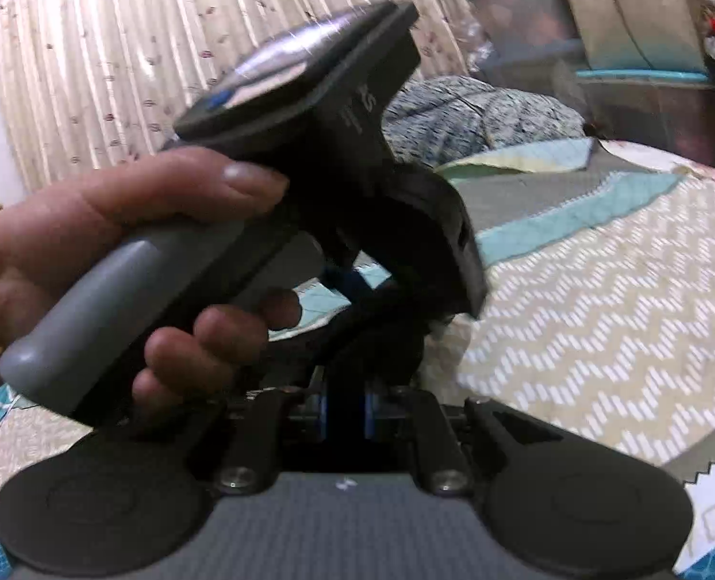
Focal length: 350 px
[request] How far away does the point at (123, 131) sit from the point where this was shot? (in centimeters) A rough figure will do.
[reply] It's about 105 cm away.
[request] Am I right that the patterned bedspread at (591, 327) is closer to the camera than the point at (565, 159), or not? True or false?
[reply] True.
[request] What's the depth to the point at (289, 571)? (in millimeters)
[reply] Estimated at 35 mm.
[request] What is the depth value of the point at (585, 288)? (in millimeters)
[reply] It's about 248 mm away.
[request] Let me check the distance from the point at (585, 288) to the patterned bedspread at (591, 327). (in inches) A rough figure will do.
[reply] About 2 in, straight-line.
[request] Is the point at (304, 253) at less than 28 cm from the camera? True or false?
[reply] True.
